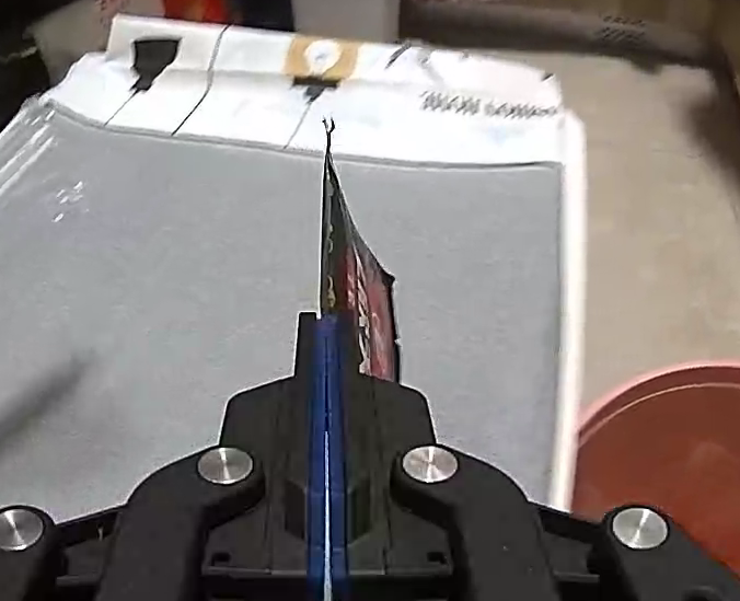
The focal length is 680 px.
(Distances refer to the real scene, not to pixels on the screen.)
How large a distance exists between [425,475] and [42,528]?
0.048 m

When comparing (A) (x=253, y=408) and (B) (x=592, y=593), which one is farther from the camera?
(A) (x=253, y=408)

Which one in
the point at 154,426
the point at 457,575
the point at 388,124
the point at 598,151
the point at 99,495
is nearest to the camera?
the point at 457,575

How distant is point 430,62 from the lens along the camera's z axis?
524 mm

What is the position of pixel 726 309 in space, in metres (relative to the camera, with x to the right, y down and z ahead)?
(0.453, 0.029, 0.775)

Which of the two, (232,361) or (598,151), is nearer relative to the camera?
(232,361)

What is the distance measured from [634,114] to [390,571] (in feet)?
3.810

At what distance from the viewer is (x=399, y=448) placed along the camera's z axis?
0.313ft

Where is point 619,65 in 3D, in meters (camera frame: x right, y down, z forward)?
(0.499, -0.443, 1.203)

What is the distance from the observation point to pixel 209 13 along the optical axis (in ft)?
3.121

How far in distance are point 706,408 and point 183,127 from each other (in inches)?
17.25

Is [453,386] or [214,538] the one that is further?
[453,386]

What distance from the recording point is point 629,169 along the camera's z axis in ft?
3.223

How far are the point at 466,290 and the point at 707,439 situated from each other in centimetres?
20.5

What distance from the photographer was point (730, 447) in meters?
0.406

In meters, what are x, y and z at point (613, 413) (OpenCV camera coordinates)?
(0.142, 0.070, 0.374)

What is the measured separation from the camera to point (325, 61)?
53.2 centimetres

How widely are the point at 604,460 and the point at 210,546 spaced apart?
37.6 cm

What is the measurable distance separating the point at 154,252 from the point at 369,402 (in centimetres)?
33.8

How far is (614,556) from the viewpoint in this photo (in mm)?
71

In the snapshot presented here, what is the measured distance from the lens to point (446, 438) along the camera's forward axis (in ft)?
1.019

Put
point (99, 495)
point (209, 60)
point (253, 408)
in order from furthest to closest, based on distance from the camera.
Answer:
point (209, 60) → point (99, 495) → point (253, 408)

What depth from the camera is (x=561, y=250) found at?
391 millimetres
